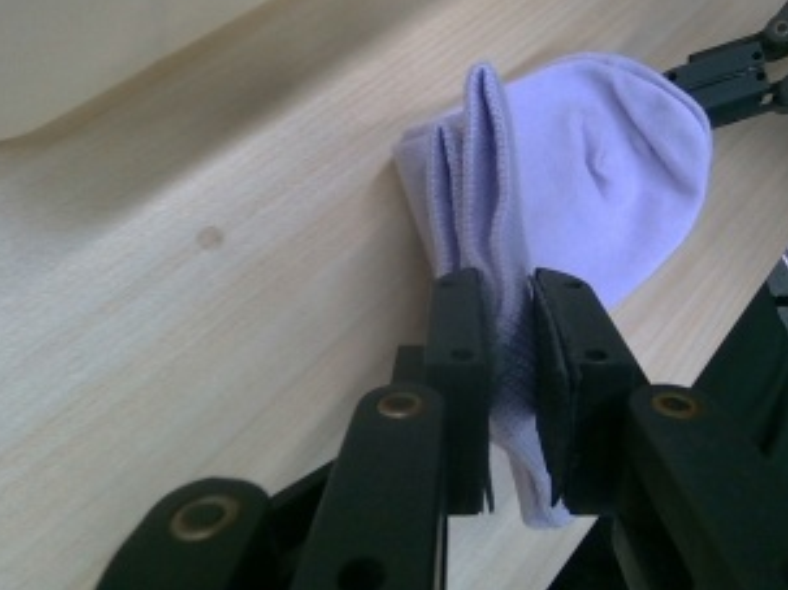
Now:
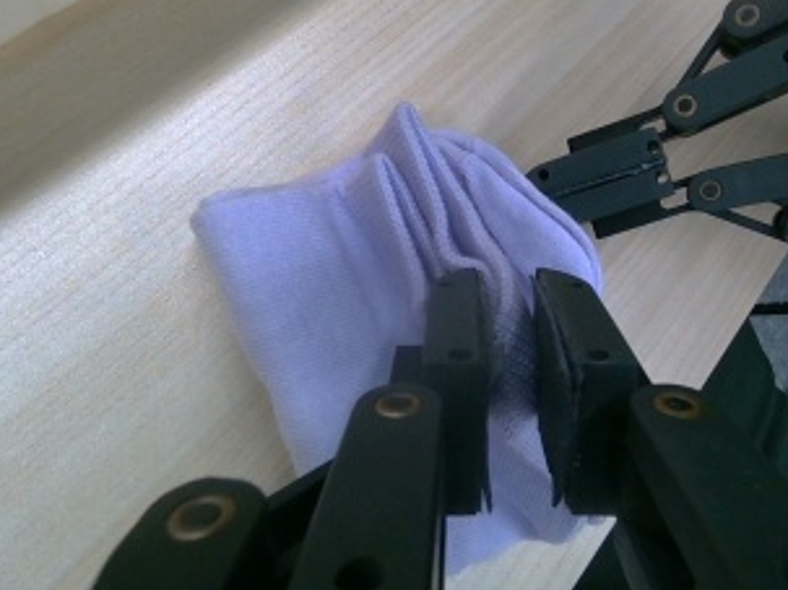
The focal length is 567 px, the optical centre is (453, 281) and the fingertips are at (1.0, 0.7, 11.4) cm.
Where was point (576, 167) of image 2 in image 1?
[696, 71]
